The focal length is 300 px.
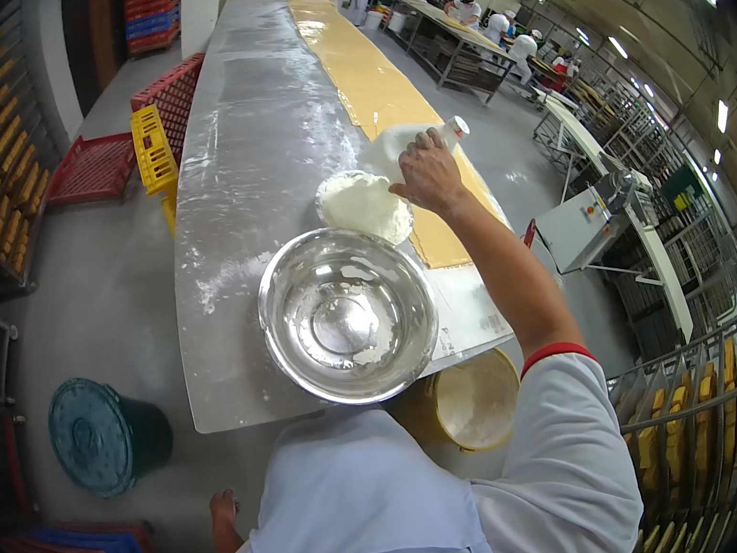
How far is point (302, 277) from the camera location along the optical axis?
63.6 centimetres

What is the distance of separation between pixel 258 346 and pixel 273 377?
0.073 metres

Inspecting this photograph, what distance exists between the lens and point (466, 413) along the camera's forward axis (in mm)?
1405

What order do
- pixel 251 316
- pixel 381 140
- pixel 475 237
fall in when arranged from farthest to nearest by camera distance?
pixel 251 316 > pixel 381 140 > pixel 475 237

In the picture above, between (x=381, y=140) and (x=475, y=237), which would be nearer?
(x=475, y=237)

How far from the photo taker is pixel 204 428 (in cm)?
47.2

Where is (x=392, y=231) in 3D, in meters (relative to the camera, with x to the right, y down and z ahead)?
(0.060, -0.111, 0.718)

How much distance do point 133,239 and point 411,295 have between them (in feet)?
6.399

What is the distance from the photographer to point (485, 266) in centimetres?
38.7

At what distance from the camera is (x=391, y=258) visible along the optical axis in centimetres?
65.1

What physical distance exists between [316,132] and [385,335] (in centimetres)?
73.0

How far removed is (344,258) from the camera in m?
0.690

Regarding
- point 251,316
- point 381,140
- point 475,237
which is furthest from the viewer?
point 251,316

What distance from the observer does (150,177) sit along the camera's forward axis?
87.3 centimetres

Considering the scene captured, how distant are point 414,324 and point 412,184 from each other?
0.984ft

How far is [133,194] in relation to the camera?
5.386ft

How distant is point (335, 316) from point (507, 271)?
0.409 meters

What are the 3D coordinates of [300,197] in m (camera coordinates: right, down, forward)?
(-0.186, -0.218, 0.782)

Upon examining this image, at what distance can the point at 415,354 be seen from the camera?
0.569 m

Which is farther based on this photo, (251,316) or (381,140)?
(251,316)

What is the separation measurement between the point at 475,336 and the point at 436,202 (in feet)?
1.429

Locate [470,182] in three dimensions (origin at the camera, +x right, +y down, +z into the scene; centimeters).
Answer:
(38.1, -34.9, 101.9)
